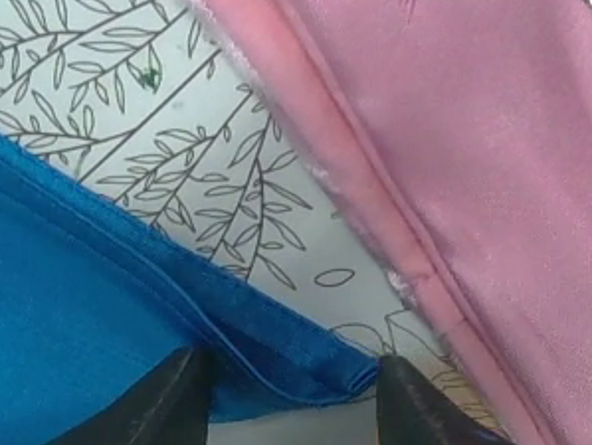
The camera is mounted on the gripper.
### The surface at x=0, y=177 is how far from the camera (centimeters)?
The surface at x=0, y=177 sits 14.6 centimeters from the camera.

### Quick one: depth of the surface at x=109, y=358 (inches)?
The estimated depth of the surface at x=109, y=358 from the camera is 5.9 inches.

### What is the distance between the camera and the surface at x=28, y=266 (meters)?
The distance between the lens and the surface at x=28, y=266 is 0.147 meters.

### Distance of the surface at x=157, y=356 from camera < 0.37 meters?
Yes

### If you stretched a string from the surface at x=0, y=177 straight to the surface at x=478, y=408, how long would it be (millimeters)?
The Euclidean distance from the surface at x=0, y=177 to the surface at x=478, y=408 measures 103 millimeters.

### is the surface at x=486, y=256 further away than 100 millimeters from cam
Yes

